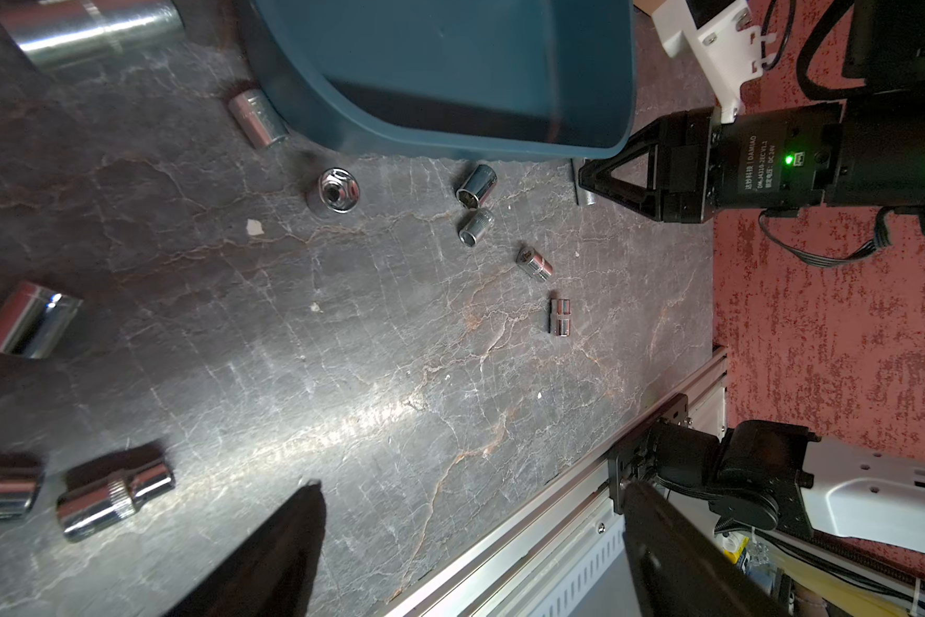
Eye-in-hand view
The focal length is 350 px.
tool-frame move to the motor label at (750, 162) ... right 174 mm / up 60 mm / forward 171 mm
